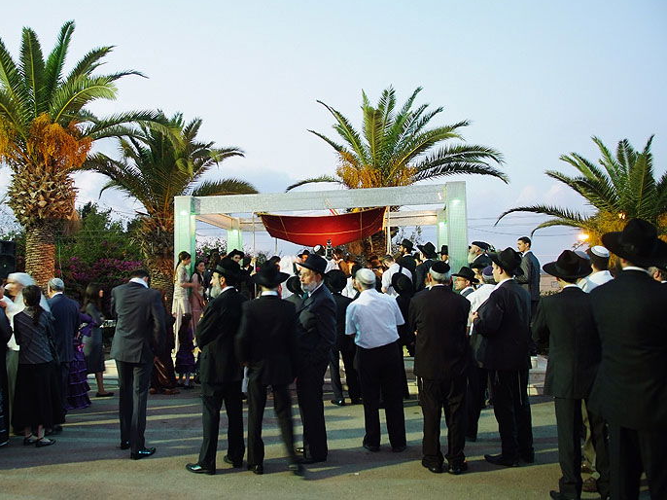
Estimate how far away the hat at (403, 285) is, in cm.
710.0
